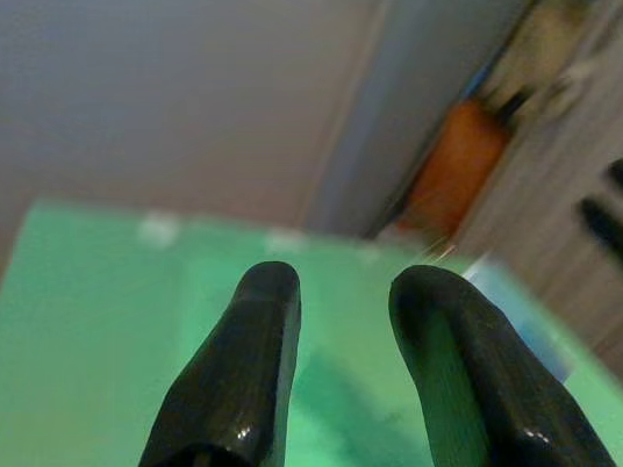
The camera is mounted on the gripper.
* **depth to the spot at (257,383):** 60 millimeters
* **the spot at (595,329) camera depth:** 862 millimeters
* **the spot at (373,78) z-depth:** 1049 millimeters
